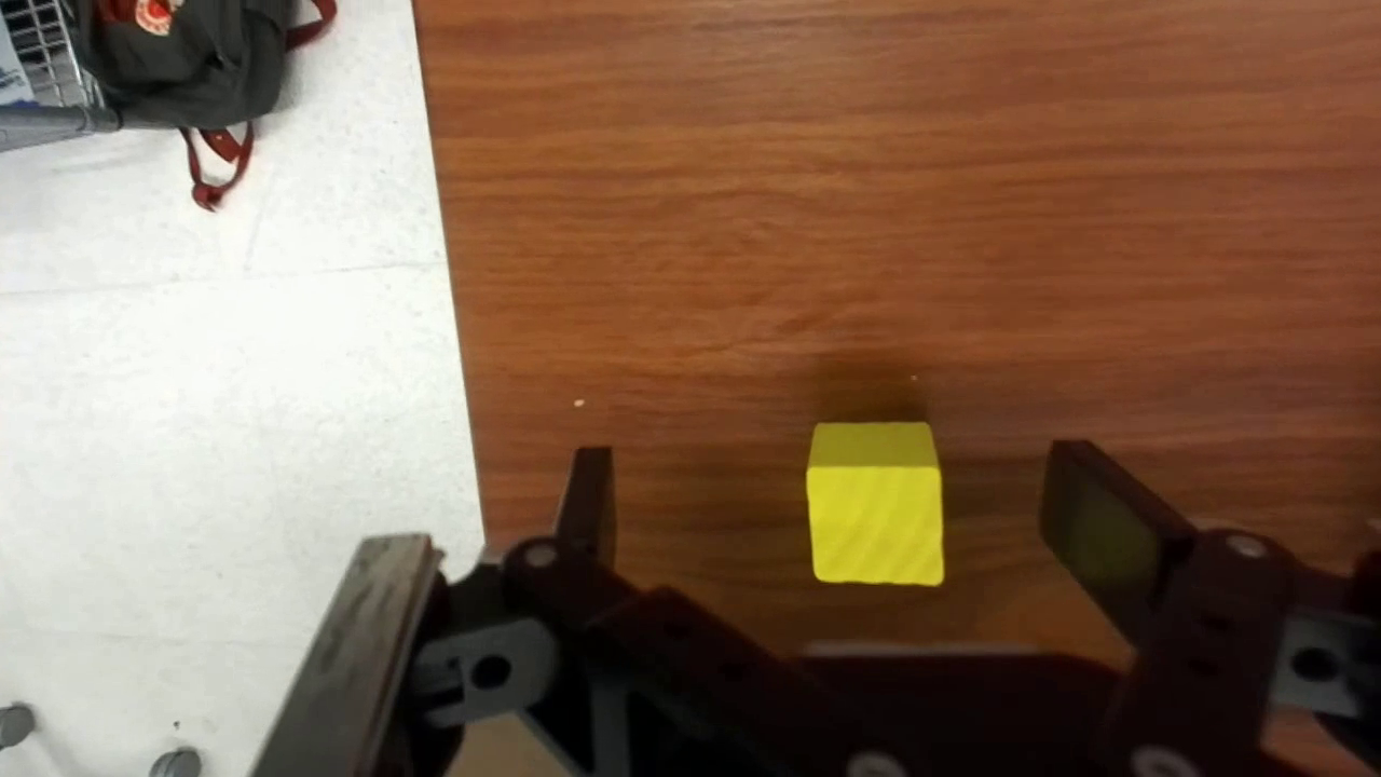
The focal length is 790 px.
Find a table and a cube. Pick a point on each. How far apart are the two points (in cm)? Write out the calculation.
Table: at (885, 217), depth ~ 19.9 cm
Cube: at (877, 522), depth ~ 18.0 cm
Gap across the image ~ 7.4 cm
Depth gap = 19.9 - 18.0 = 1.9 cm
Total distance = sqrt(gap across the image**2 + depth gap**2) = sqrt(7.4**2 + 1.9**2) = 7.6 cm
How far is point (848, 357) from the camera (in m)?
0.207
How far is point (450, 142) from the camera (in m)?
0.209
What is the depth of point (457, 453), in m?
1.076
